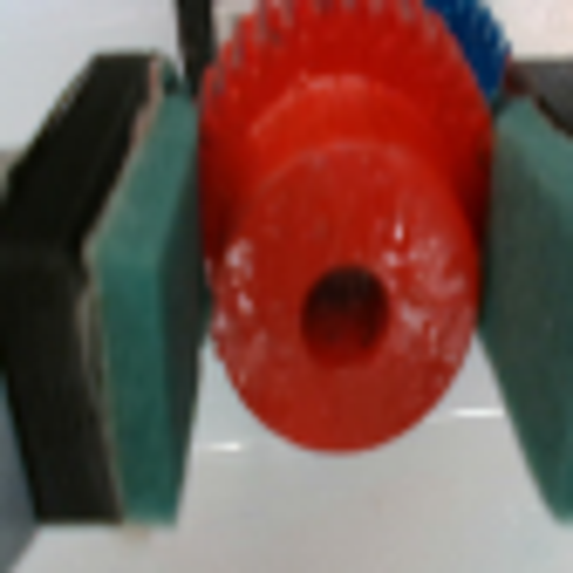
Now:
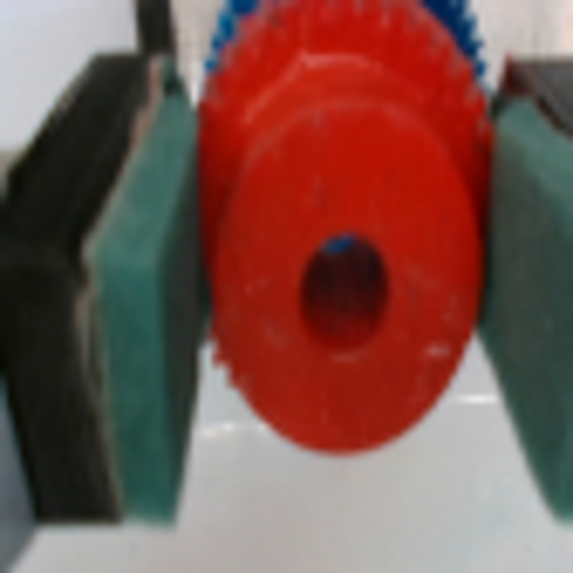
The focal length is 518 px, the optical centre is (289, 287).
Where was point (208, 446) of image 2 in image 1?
[216, 461]
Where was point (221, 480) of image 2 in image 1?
[229, 495]
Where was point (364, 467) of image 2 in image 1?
[373, 480]
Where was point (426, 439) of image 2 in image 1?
[434, 453]
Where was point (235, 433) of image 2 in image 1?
[244, 448]
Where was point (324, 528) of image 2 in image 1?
[331, 542]
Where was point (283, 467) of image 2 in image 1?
[291, 481]
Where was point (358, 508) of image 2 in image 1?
[366, 521]
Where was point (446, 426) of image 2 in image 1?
[454, 439]
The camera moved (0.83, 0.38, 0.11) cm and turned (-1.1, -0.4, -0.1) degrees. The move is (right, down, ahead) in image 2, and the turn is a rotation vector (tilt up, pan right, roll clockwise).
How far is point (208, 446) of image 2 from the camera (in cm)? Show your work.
Same point in image 1: (216, 461)
Lens distortion: too large to triangulate
Depth ≈ 35.3 cm
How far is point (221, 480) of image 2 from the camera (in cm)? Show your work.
Same point in image 1: (229, 495)
Lens distortion: too large to triangulate
Depth ≈ 36.2 cm
